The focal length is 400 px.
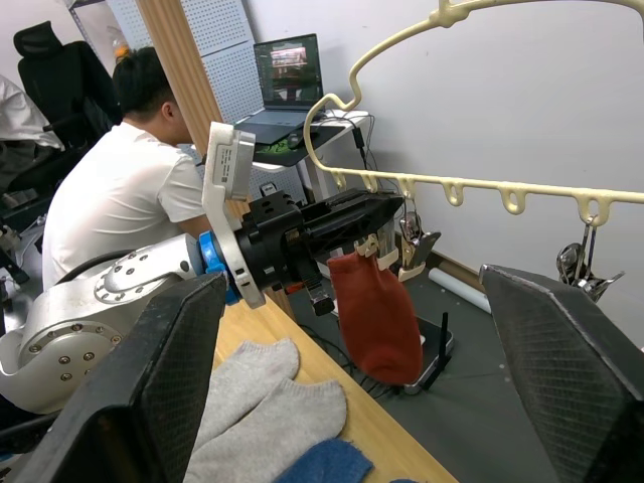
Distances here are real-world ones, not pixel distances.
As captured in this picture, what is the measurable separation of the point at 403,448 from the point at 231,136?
0.31 meters

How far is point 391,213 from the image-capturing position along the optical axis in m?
0.27

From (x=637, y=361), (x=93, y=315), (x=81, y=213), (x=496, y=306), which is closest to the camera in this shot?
(x=637, y=361)

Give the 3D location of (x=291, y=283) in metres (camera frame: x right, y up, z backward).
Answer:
(-0.020, -0.030, -0.266)

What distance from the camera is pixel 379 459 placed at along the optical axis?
35.3 centimetres

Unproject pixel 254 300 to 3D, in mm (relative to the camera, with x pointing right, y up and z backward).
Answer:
(-45, -41, -262)

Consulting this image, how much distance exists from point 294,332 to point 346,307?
0.17 metres

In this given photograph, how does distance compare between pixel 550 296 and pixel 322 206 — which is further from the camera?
pixel 322 206

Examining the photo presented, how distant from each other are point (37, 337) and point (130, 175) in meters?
0.70

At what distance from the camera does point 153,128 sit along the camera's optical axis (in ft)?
2.95

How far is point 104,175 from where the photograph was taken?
2.726 ft

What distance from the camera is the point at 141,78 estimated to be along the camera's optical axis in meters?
0.86

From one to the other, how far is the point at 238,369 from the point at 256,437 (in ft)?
0.31

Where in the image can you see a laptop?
(293, 73)

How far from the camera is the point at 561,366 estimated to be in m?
0.07

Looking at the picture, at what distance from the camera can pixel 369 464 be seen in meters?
0.34

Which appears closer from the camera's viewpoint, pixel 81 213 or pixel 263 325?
pixel 263 325

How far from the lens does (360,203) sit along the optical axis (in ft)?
0.86

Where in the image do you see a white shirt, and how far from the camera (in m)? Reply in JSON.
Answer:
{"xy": [122, 192], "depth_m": 0.825}
